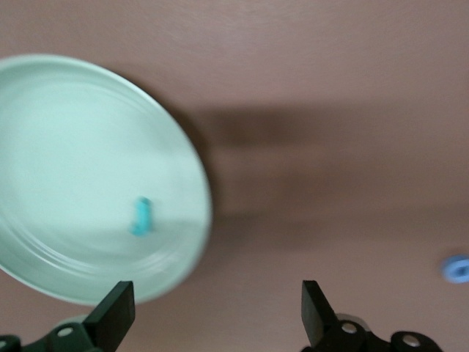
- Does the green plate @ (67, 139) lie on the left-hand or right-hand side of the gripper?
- Left for the green plate @ (67, 139).
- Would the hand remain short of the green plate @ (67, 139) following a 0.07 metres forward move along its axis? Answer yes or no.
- no
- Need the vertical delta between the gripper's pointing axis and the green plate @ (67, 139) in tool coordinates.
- Moving 0.087 metres up aligns it.
